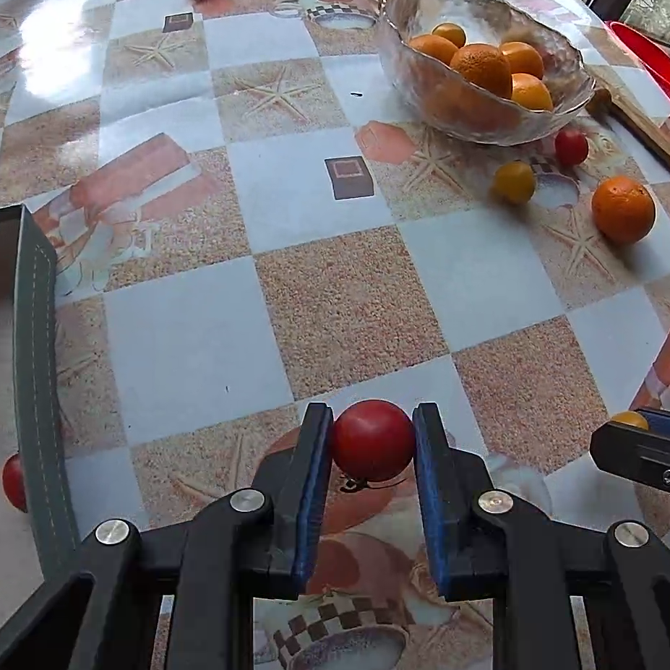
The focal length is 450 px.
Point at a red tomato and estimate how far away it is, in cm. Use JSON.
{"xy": [374, 440], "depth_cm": 10.5}
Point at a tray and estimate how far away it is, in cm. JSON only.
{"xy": [37, 314], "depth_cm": 13.2}
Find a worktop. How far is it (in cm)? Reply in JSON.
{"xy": [298, 255], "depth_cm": 18.6}
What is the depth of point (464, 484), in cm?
8.2
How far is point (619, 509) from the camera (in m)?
0.167
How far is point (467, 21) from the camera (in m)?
0.254
